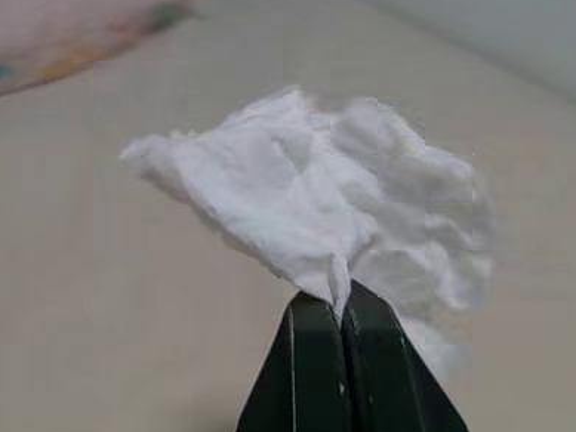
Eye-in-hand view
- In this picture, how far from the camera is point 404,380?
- 3.0 in
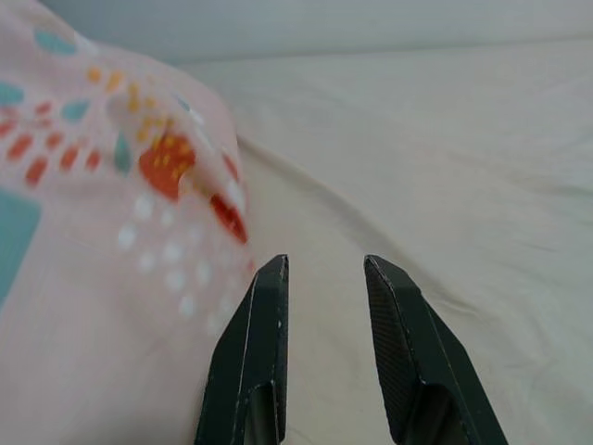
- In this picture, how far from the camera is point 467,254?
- 11.9 in
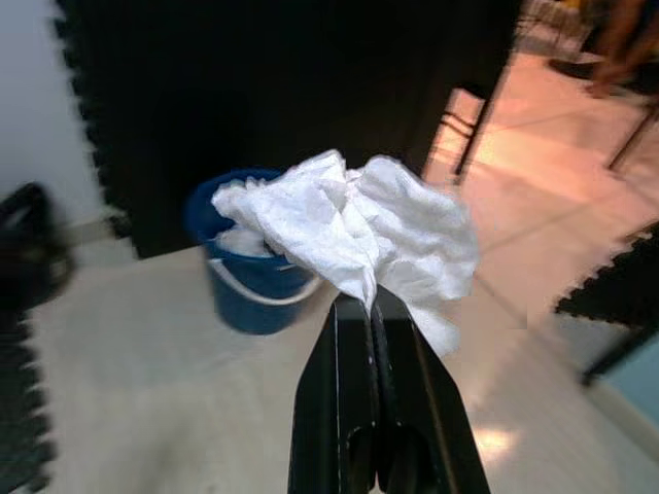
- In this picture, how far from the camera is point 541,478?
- 32.7 in
